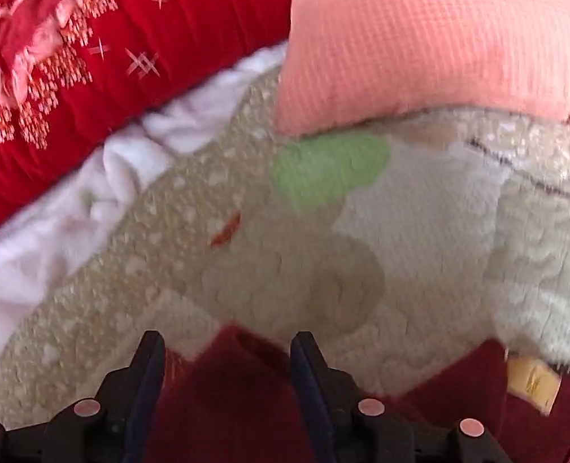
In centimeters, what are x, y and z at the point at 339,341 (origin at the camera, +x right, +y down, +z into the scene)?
(3.2, 6.0, 18.6)

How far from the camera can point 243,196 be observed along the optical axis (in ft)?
0.879

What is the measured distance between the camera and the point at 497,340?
0.159 metres

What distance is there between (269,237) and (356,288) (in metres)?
0.071

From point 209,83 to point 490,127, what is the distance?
0.327 m

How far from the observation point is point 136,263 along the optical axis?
24.7 centimetres

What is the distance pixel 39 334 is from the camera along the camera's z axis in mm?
213

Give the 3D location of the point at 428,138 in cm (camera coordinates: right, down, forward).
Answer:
(11.5, -7.3, 25.2)

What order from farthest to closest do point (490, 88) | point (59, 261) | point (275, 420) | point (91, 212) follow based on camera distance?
point (91, 212) > point (59, 261) > point (490, 88) > point (275, 420)

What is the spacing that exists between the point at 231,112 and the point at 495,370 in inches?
13.06

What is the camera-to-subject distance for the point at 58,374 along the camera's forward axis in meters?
0.195

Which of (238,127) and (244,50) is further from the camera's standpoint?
(244,50)

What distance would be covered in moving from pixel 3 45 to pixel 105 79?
0.146 m

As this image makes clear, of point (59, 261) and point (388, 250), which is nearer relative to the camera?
point (388, 250)

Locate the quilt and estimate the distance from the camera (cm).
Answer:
[333,259], 21.8 cm

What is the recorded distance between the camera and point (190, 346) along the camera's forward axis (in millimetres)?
201

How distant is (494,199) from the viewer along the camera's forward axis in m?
0.210

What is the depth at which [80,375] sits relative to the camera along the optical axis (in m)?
0.194

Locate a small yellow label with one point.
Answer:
(532,383)
